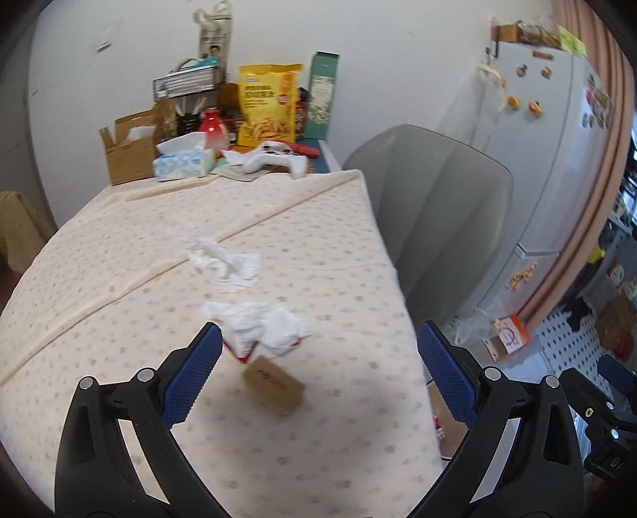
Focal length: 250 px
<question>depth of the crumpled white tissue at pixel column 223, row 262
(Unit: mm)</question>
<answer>278</answer>
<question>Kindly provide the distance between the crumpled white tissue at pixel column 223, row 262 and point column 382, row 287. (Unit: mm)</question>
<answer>202</answer>
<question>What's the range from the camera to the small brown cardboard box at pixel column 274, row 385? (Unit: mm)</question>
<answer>171</answer>
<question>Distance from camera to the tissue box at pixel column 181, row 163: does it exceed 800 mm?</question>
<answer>no</answer>
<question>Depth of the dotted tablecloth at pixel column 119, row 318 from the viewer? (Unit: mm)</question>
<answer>218</answer>
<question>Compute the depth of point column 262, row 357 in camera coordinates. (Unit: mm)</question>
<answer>189</answer>
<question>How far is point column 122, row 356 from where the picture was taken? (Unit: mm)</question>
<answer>185</answer>
